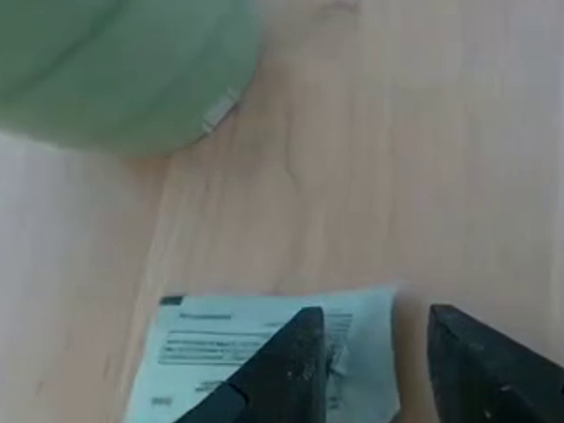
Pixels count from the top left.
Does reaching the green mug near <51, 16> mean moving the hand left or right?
left
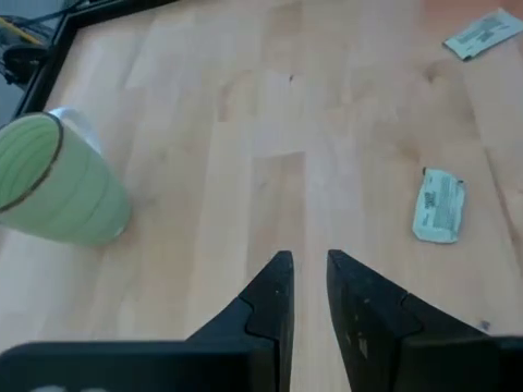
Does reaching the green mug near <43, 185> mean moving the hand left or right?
left
